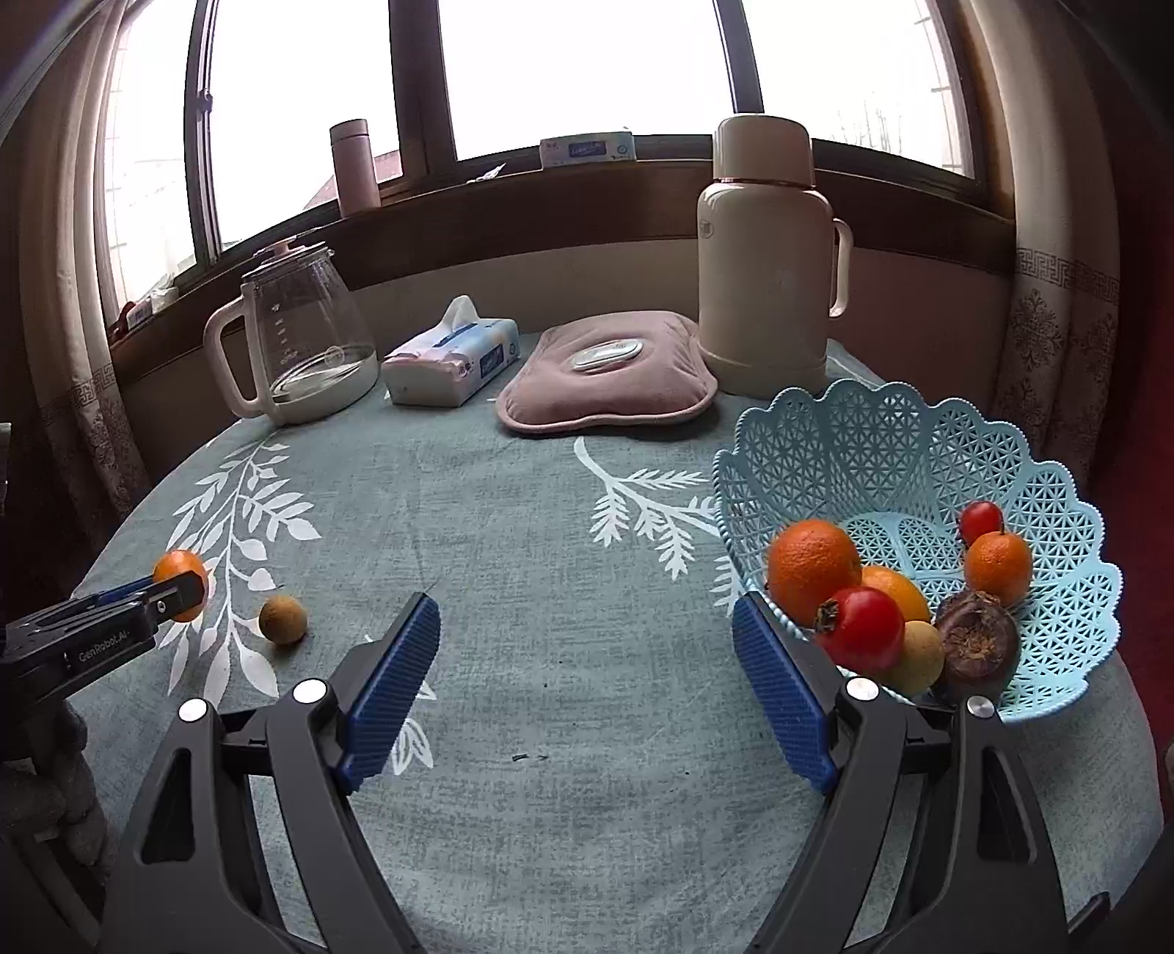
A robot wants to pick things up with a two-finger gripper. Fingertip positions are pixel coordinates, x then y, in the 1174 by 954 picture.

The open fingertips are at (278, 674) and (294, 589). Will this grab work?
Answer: Yes

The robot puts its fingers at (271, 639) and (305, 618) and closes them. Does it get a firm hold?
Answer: No

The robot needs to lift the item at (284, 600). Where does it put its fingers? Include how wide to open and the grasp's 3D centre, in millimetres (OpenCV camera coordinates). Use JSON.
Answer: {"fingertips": [[252, 658], [324, 597]], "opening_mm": 55, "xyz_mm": [-151, 75, 188]}

